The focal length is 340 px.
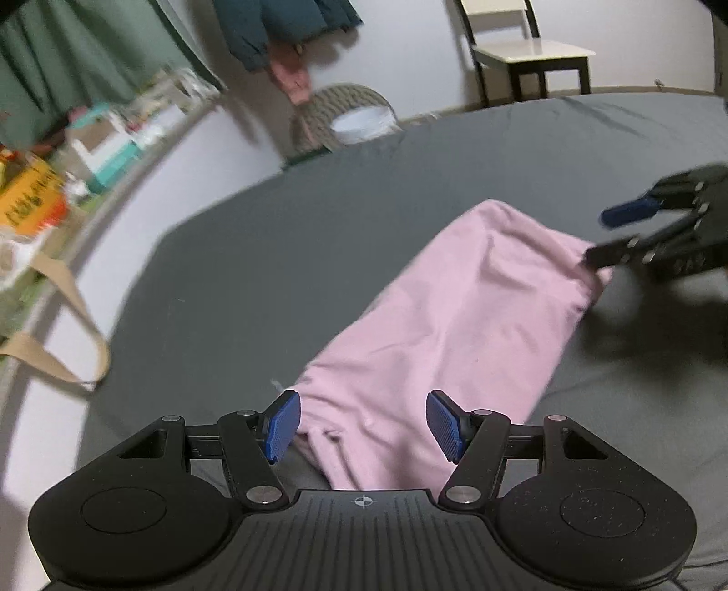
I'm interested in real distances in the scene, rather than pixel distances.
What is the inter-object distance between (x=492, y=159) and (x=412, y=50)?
4.090 feet

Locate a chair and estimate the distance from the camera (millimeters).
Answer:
[523, 50], 900 millimeters

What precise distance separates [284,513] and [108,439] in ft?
1.399

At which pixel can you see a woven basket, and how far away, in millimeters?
[345,118], 1238 millimeters

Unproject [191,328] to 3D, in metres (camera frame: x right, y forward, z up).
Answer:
(-0.210, 0.392, -0.013)

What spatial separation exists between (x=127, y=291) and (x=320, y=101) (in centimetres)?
122.0

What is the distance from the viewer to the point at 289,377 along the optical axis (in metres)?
0.300

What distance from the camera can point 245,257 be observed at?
44.0cm

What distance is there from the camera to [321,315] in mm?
332

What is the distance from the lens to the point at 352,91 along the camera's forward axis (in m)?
1.314

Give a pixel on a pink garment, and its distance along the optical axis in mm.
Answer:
[455, 318], 267 mm

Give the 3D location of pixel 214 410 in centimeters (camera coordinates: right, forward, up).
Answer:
(-14.1, 30.4, -8.9)

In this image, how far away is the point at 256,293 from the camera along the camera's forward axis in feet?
1.264

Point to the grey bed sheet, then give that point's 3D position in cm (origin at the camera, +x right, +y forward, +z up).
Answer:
[272, 255], at (-11.1, 42.0, 7.8)

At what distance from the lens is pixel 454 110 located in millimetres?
1420

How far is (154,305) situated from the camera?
0.461m

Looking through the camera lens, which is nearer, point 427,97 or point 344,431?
point 344,431

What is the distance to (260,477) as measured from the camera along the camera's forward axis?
6.8cm

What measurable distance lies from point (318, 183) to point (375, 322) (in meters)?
0.304

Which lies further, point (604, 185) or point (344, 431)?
point (604, 185)

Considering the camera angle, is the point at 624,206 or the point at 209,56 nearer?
the point at 624,206

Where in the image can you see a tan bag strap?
(36, 357)
